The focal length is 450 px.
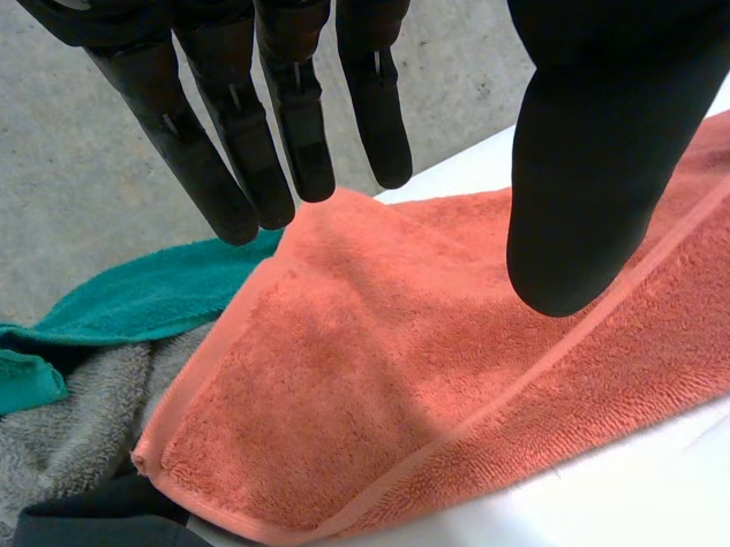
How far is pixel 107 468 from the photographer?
0.649 feet

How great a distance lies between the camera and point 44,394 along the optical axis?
21.4 cm

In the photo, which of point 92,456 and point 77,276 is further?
point 77,276

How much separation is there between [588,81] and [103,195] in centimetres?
62.7

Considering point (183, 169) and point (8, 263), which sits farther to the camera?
point (8, 263)

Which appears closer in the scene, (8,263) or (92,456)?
(92,456)

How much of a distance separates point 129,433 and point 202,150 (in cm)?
16.7

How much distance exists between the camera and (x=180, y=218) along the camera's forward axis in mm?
612

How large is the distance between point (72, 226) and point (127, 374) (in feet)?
1.439

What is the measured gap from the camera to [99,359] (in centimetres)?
23.2

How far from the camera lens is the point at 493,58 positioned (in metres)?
0.678

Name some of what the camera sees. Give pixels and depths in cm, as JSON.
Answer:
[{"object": "grey cloth", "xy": [66, 424], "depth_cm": 20.6}]

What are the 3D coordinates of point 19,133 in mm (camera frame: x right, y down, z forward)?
(-397, -162, 518)

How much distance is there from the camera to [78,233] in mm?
574

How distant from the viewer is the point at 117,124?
0.547 meters

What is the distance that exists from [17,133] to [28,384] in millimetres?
443

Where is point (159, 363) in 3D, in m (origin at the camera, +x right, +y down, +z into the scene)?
(-0.114, 0.050, 0.250)

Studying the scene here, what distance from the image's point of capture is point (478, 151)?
27.39 inches
